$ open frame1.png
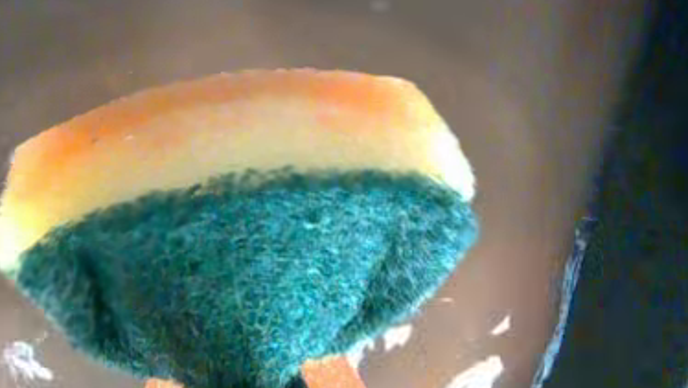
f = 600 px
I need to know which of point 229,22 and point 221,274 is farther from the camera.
Point 229,22
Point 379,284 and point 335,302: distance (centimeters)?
About 0.6cm
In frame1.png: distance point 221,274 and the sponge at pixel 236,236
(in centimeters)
About 0.6cm
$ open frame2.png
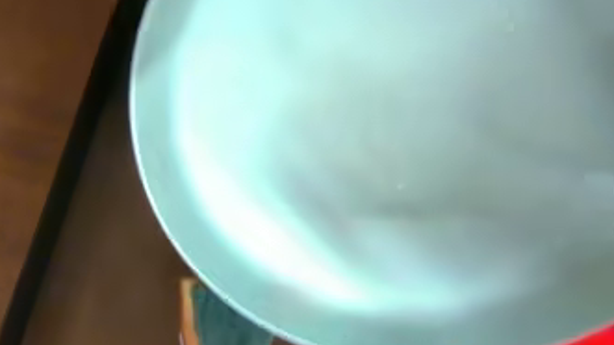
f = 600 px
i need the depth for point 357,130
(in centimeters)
About 21.1cm
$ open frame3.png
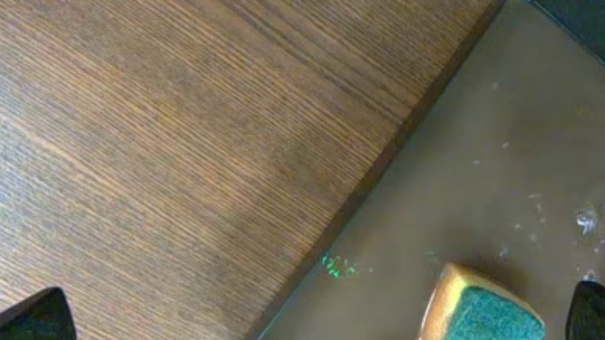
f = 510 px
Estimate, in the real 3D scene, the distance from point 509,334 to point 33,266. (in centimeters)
About 24.2cm
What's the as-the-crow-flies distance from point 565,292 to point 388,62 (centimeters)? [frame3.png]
About 16.8cm
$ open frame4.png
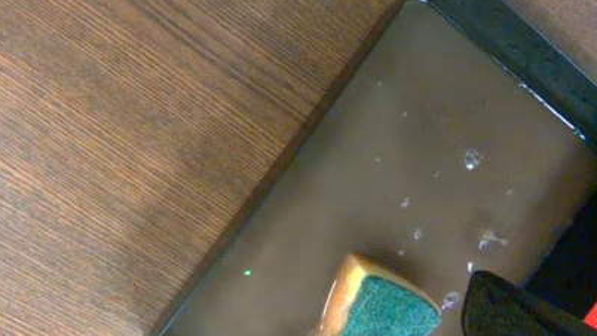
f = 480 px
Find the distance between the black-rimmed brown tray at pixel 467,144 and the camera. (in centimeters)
About 29.7cm
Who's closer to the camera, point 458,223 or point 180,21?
Point 180,21
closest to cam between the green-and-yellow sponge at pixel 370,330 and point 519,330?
Point 519,330
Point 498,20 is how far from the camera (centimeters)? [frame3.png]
About 25.8cm
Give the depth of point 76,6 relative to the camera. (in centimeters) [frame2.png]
About 33.3cm
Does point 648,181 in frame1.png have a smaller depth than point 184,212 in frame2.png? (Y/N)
Y
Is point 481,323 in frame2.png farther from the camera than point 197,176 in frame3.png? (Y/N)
N
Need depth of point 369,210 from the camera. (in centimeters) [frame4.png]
About 28.7cm
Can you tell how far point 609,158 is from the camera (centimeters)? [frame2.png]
About 21.2cm
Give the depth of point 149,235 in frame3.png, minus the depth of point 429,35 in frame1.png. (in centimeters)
12.3cm
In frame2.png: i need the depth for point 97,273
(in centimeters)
About 31.1cm
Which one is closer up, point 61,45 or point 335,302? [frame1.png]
Point 335,302
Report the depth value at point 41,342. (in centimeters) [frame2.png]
About 29.5cm
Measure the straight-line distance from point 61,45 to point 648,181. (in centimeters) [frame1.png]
About 13.3cm
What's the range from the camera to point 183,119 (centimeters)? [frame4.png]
About 25.1cm
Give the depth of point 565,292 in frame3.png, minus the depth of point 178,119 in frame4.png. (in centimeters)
3.8cm
